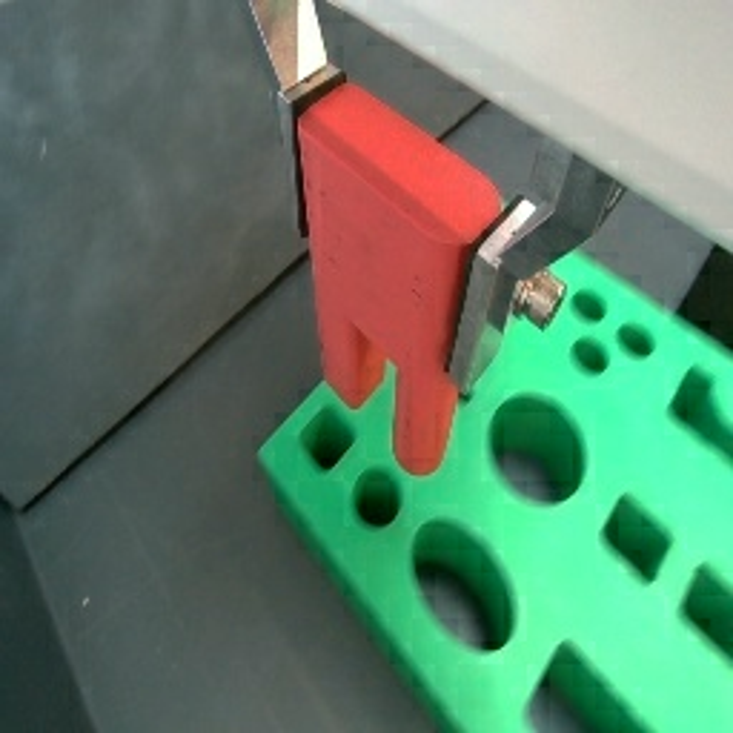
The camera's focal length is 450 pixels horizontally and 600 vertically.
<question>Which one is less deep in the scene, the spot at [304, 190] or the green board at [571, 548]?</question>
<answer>The spot at [304, 190]</answer>
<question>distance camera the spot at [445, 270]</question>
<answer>4.6 inches</answer>
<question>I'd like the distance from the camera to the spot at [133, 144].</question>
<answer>12.5 inches</answer>
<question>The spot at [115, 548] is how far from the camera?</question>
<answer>11.1 inches</answer>
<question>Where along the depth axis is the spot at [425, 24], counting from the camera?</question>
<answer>3.0 inches</answer>
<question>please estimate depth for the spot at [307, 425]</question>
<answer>10.3 inches</answer>
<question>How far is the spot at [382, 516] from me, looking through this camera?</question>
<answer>10.6 inches</answer>
